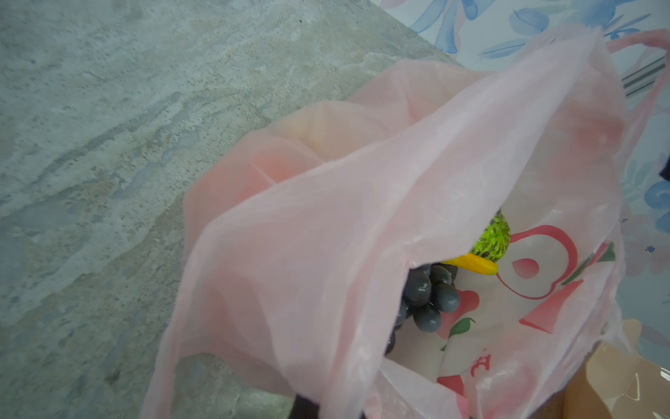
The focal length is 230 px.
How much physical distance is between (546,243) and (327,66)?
0.878 feet

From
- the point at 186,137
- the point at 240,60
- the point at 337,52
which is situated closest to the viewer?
the point at 186,137

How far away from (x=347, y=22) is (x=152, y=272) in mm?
340

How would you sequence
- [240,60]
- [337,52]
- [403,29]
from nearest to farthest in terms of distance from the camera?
[240,60] < [337,52] < [403,29]

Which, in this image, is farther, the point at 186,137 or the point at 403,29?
the point at 403,29

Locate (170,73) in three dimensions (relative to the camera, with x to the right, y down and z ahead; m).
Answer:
(-0.117, -0.097, 0.172)

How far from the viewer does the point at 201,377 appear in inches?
5.03

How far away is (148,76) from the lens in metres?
0.163

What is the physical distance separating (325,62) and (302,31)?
4.0 centimetres

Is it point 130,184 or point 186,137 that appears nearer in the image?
point 130,184

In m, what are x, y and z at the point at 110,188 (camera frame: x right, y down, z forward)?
(-0.126, -0.015, 0.134)

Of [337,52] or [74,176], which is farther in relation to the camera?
[337,52]

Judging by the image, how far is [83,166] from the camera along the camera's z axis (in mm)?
132

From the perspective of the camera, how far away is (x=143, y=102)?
0.157 meters

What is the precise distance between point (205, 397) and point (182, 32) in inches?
9.48

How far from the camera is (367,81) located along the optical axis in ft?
0.942

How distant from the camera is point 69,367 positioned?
0.351 feet

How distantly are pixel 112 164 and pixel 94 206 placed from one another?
0.025m

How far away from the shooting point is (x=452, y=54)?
1.551 feet

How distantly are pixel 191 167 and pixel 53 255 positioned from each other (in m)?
0.078

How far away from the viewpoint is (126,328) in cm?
12.0

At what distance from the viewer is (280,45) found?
23.4 cm

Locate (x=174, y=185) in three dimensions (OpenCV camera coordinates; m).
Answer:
(-0.100, -0.017, 0.150)
